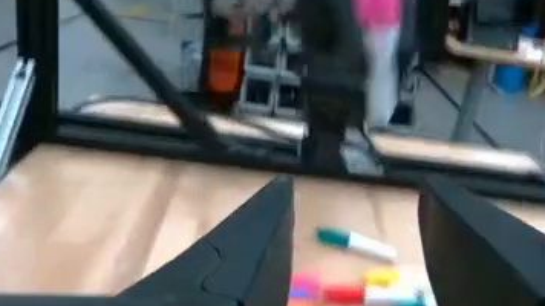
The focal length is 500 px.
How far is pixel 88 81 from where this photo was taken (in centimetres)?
295.5

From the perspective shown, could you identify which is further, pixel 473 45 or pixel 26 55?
pixel 473 45

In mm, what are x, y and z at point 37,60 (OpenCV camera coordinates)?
(-270, -108, 581)

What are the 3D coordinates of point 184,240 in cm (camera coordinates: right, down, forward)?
(-8.4, 8.5, 49.7)

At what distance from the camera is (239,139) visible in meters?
0.67

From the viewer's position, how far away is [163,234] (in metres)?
0.50

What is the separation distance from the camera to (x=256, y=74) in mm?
2291

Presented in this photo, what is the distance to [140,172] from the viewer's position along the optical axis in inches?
23.73

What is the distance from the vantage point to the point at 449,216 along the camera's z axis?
0.09 metres

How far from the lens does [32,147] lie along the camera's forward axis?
619 millimetres

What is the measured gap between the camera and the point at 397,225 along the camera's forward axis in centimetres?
57.0

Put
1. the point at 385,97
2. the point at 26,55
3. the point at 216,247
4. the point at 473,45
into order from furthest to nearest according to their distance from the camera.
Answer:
the point at 473,45
the point at 26,55
the point at 385,97
the point at 216,247

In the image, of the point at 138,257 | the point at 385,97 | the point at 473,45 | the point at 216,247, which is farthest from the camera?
the point at 473,45

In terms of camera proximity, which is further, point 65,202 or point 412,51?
point 65,202

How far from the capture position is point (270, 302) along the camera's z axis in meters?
0.08

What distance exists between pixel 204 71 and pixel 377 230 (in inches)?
89.56

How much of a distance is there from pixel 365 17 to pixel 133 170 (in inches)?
18.75

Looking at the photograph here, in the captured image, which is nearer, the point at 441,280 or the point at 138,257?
the point at 441,280

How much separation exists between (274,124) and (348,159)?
0.16 metres

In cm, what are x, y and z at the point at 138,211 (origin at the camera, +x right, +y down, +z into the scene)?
(-13.8, 6.0, 53.2)

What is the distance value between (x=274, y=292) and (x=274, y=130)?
66.3 centimetres

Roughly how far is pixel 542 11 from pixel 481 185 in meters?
0.45

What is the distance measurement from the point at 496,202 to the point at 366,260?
254 mm
